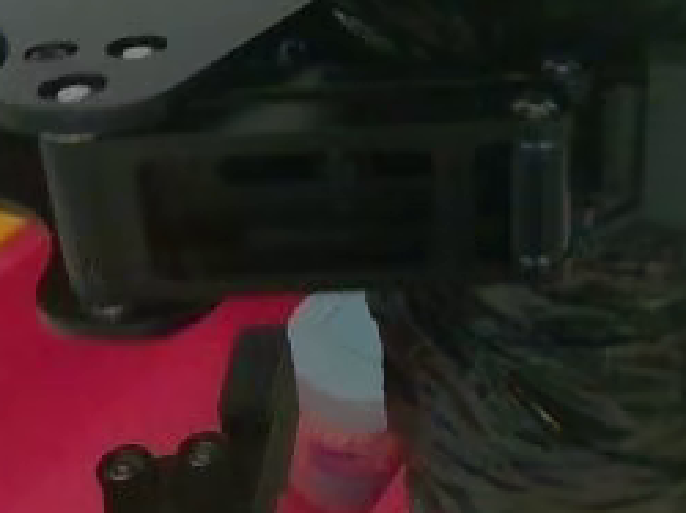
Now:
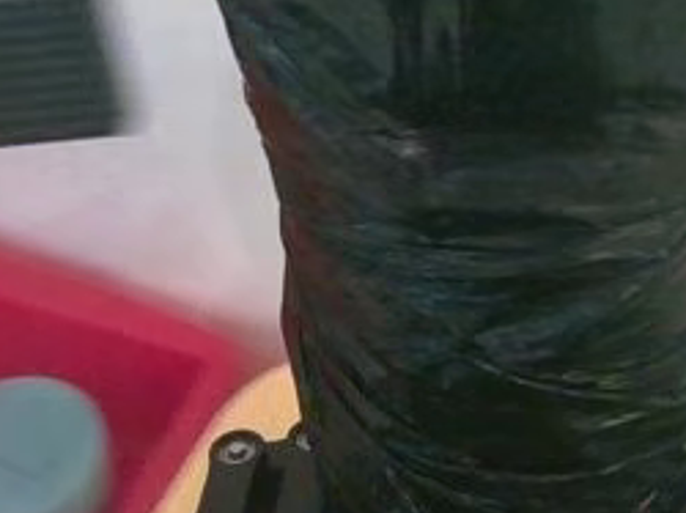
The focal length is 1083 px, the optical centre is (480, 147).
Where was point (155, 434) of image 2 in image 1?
hidden
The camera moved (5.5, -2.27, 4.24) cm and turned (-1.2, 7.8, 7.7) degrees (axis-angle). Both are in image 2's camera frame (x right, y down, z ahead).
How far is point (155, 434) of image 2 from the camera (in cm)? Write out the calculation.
Same point in image 1: hidden, so can't triangulate
Estimated depth ≈ 38.6 cm
